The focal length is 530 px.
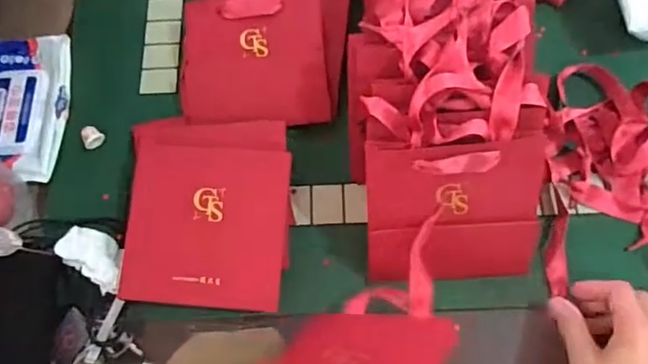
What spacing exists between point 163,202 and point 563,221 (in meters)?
0.356

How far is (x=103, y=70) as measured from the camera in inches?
22.18

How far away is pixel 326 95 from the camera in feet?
1.722

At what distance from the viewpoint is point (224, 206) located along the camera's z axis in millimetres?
470

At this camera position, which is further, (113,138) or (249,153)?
(113,138)

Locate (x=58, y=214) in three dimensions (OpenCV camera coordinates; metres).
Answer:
(-0.259, 0.032, 0.517)

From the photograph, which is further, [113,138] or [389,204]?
[113,138]

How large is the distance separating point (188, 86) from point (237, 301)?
0.742ft

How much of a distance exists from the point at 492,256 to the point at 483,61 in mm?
160

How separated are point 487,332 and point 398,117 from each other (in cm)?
20.5

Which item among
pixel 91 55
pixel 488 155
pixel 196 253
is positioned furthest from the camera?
pixel 91 55

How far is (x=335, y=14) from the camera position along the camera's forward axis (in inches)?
21.25

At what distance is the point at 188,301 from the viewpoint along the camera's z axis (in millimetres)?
457

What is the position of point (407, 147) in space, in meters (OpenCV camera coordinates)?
(0.064, -0.026, 0.410)

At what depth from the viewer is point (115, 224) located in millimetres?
520

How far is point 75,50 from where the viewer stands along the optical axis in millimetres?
568

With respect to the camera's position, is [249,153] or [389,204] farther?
[249,153]

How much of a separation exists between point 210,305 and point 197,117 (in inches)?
7.45

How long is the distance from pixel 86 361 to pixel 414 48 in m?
0.382

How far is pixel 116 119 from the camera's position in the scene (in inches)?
21.41

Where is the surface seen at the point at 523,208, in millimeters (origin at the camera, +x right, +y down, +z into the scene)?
(161, 22, 430)

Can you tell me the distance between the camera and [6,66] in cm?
55.3

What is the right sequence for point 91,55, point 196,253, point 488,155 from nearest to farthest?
point 488,155
point 196,253
point 91,55
